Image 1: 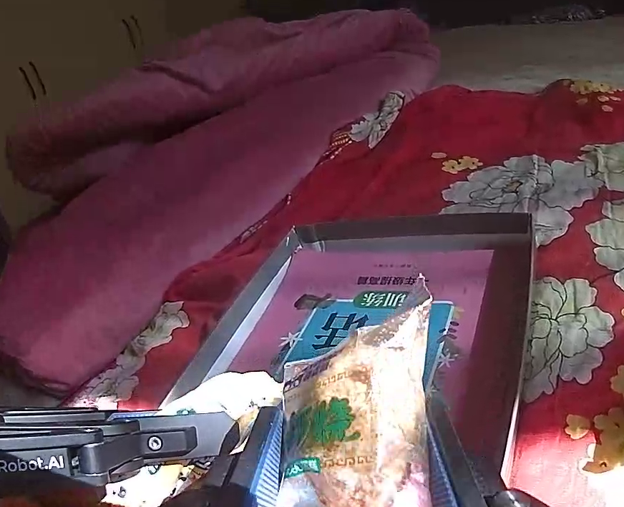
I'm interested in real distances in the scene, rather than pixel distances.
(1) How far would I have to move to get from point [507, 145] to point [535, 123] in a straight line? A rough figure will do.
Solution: Point [507, 145] and point [535, 123] sit about 77 mm from each other.
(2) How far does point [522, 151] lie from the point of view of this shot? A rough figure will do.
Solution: In this image, the depth of point [522, 151] is roughly 458 mm.
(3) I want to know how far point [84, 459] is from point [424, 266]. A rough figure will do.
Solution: Measured point to point, point [84, 459] and point [424, 266] are 288 mm apart.
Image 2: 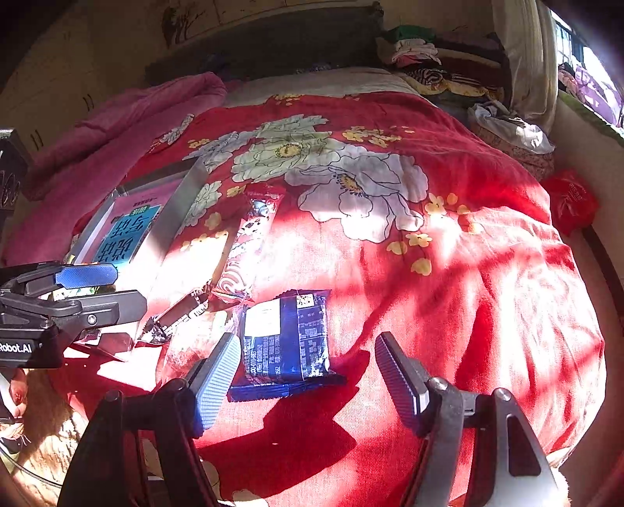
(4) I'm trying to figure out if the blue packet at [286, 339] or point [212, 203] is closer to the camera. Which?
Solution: For the blue packet at [286, 339] versus point [212, 203], closer to the camera is the blue packet at [286, 339].
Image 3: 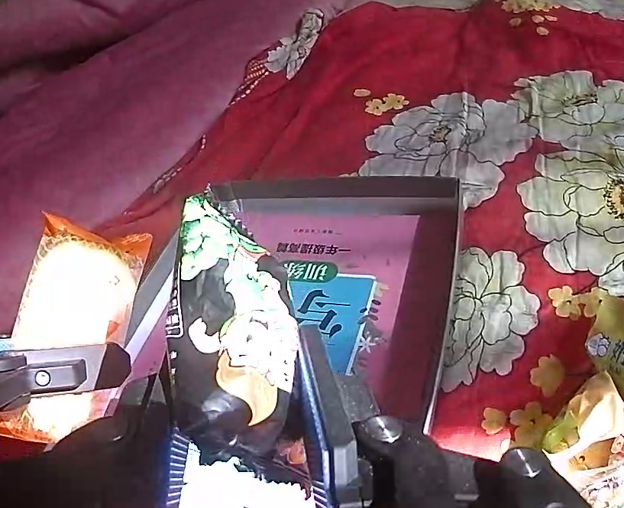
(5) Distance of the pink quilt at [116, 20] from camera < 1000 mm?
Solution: Yes.
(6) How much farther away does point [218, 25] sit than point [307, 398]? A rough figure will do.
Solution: Measured from the camera, point [218, 25] sits behind point [307, 398] by 553 mm.
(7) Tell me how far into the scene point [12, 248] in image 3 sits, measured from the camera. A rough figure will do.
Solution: Point [12, 248] in image 3 is at a depth of 388 mm.
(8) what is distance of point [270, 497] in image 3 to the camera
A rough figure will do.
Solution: From where the picture was taken, point [270, 497] in image 3 is about 234 mm away.
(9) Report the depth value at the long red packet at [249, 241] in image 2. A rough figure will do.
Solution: The long red packet at [249, 241] in image 2 has a depth from the camera of 180 mm.
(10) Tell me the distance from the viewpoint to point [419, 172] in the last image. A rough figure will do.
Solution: Point [419, 172] in the last image is at a depth of 386 mm.
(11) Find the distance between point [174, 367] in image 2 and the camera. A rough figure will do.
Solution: Point [174, 367] in image 2 lies at roughly 132 mm from the camera.
